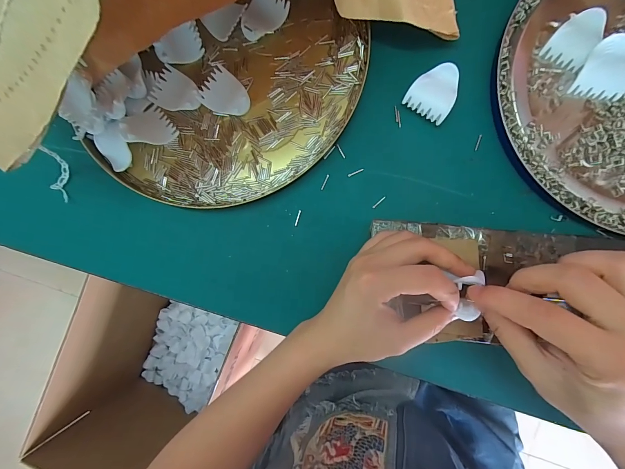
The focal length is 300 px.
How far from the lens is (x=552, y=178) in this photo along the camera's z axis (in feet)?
0.839

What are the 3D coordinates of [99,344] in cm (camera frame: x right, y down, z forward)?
(-54.9, 28.3, 76.3)

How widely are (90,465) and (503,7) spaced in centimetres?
129.1

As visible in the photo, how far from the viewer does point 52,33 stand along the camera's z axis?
158mm

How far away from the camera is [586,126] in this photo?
0.253 meters

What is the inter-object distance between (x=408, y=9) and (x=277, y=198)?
0.192 m

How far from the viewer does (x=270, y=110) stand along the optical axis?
0.290 meters

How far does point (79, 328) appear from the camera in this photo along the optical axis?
68.6 centimetres

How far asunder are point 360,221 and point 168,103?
0.226m

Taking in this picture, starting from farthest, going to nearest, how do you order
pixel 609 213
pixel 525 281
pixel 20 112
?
pixel 609 213
pixel 20 112
pixel 525 281

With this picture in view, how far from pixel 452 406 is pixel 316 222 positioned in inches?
12.11

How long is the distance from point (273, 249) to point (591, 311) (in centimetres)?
23.0

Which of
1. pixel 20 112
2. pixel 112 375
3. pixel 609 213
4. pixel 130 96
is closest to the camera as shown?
pixel 20 112

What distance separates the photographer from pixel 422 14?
0.247 metres

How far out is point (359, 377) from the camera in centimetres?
37.2

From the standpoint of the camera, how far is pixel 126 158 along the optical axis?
0.294 meters

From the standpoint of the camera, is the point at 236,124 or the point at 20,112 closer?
the point at 20,112

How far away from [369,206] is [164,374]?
102.5 centimetres

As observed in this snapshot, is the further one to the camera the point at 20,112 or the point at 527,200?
the point at 527,200

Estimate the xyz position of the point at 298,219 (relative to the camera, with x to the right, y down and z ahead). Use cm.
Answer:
(-1.3, -1.4, 28.6)

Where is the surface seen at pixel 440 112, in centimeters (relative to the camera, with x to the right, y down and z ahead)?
(11.3, -10.8, 26.2)

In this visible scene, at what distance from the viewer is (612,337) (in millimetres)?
153

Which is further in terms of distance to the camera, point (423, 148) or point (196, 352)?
point (196, 352)
